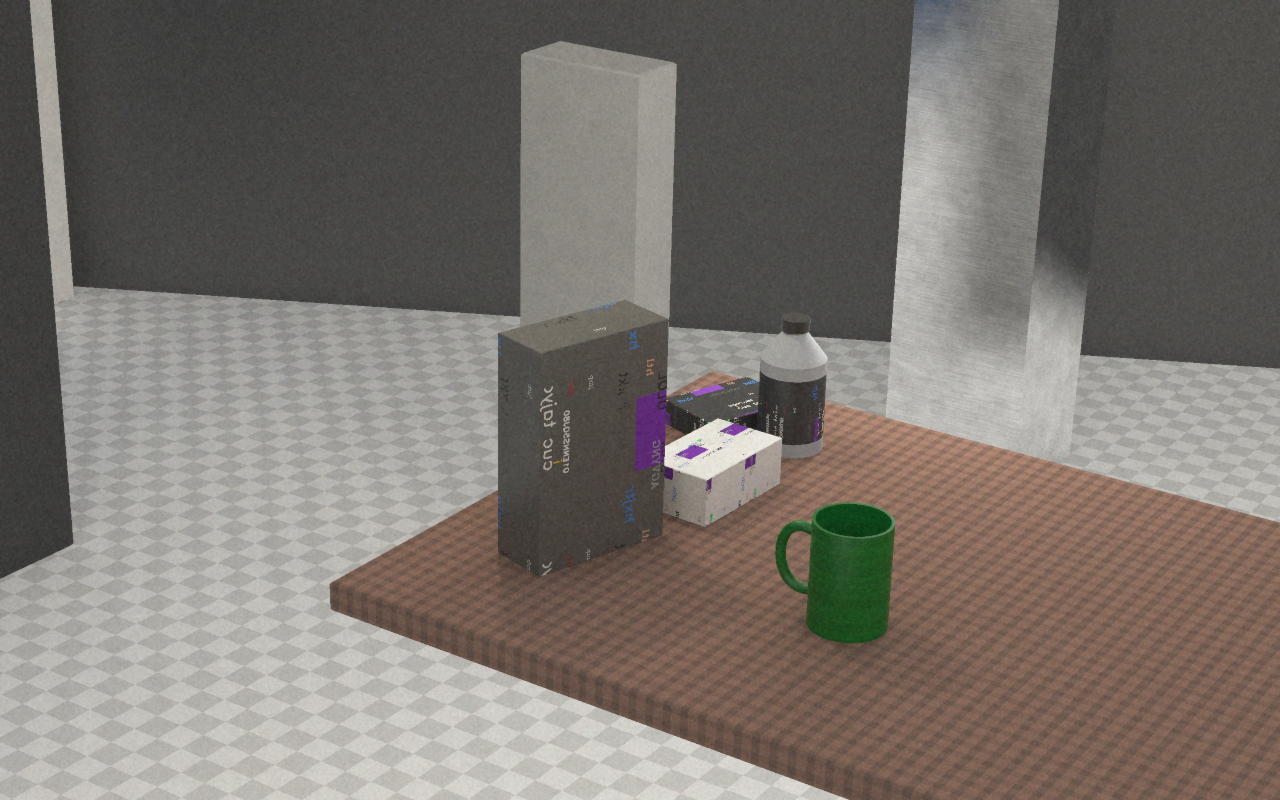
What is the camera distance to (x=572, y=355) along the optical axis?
2.053 m

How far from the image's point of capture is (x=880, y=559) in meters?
1.987

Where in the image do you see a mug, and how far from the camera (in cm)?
(844,570), 198.4 cm

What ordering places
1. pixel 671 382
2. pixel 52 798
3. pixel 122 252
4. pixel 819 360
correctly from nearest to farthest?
pixel 819 360, pixel 52 798, pixel 671 382, pixel 122 252

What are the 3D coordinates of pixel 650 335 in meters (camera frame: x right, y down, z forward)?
(0.010, -0.060, 2.108)

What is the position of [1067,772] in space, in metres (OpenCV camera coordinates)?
(0.342, 0.298, 1.820)

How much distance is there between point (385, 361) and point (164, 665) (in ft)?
4.539

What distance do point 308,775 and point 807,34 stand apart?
2.200 metres

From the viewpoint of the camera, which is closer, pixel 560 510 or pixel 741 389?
pixel 560 510

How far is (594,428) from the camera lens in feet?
6.888

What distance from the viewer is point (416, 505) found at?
4.313 m

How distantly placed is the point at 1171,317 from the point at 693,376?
1081 mm

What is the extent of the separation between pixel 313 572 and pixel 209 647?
0.312 metres

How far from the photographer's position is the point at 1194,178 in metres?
4.936

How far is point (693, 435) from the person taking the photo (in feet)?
7.544

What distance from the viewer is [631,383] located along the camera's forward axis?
211.2cm

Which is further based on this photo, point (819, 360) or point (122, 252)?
point (122, 252)

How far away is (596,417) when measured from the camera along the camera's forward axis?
2.097 meters
